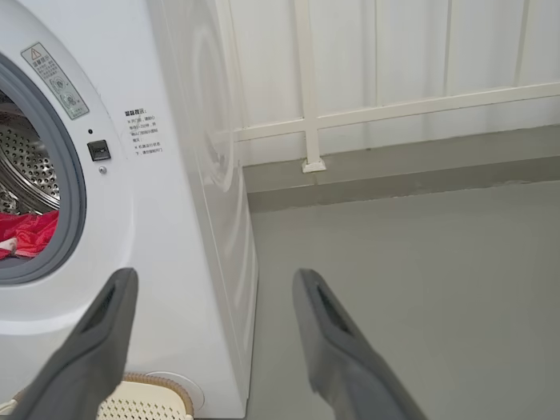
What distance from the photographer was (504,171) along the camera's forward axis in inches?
49.10

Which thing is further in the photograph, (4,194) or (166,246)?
(4,194)

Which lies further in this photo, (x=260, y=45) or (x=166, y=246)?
(x=260, y=45)

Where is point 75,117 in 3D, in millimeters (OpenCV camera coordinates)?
(-218, -100, 387)

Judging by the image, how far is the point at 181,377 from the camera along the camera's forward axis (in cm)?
53.8

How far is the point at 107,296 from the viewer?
82 millimetres

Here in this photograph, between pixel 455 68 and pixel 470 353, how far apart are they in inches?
33.65

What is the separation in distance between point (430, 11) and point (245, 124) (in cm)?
59.2

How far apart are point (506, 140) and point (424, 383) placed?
975mm

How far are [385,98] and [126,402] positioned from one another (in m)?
1.096

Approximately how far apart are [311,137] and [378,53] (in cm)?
29.6

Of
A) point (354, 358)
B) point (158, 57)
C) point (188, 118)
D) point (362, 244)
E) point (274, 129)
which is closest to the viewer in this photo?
point (354, 358)

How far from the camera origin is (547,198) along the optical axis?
3.726ft

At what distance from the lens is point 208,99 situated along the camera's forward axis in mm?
539

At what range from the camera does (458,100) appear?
122.5 centimetres

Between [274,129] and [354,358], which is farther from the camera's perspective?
[274,129]

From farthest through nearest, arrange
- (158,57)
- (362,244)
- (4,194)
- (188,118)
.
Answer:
(362,244), (4,194), (188,118), (158,57)

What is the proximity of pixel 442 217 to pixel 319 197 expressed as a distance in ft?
1.108

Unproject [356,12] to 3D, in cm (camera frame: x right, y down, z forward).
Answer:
(20.8, -55.1, 115.3)

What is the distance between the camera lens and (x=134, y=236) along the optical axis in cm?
43.4

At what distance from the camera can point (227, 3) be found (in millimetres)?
1046

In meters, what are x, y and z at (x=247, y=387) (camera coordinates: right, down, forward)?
(-0.052, 0.282, 0.612)

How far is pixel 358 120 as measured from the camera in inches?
48.39
